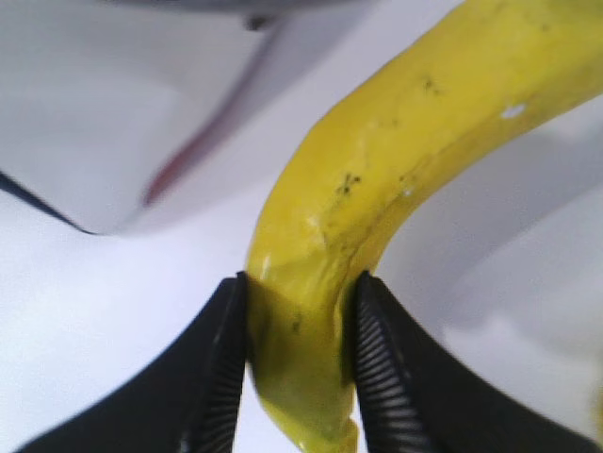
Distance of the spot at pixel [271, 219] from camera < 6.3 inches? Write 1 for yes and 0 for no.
1
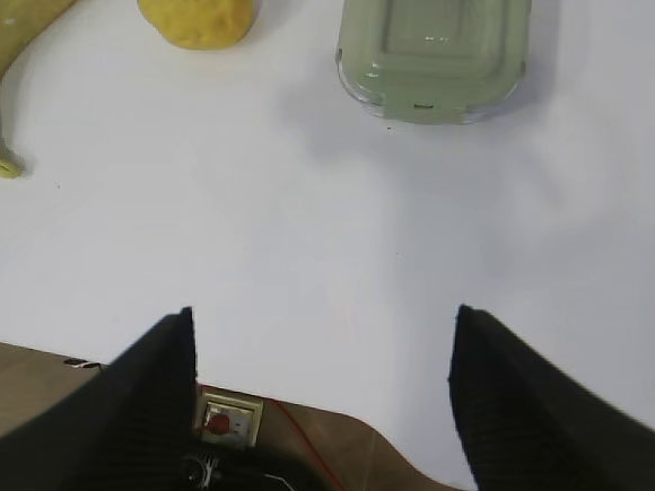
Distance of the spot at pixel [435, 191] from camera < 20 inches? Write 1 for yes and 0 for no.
1
